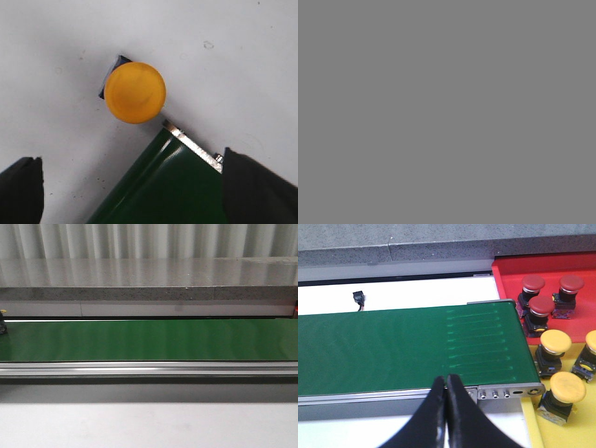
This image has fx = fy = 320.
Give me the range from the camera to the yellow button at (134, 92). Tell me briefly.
Roughly 19.1 centimeters.

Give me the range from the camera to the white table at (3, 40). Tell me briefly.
Roughly 24.0 centimeters.

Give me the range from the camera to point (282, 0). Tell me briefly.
Roughly 27.9 centimeters.

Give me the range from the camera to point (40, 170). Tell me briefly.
Roughly 11.1 centimeters.

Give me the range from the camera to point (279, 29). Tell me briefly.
Roughly 28.3 centimeters.

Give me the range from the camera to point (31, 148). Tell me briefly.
Roughly 25.8 centimeters.

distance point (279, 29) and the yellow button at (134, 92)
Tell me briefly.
Straight line: 16.4 centimeters.

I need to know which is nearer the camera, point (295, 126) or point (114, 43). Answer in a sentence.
The closer one is point (114, 43).

